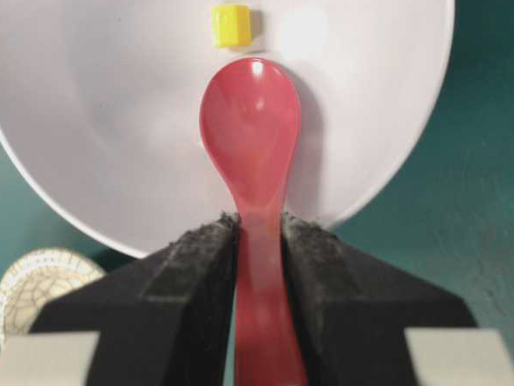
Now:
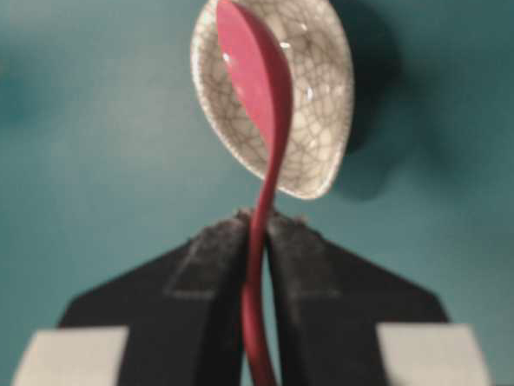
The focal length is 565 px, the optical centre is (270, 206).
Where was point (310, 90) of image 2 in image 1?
hidden
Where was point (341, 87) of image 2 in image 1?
hidden
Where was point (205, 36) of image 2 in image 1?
[16, 289]
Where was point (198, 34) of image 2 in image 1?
[9, 286]
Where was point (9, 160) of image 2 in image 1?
out of view
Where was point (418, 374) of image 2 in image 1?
on the gripper
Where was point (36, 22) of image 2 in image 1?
out of view
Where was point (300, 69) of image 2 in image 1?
hidden
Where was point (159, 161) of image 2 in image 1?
out of view
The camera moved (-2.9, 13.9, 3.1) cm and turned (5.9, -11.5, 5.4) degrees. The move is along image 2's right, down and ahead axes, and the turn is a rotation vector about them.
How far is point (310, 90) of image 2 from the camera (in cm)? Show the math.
Match in image 1: hidden, so can't triangulate
Depth ≈ 23.0 cm
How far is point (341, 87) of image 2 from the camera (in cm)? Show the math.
Match in image 1: hidden, so can't triangulate
Depth ≈ 21.6 cm
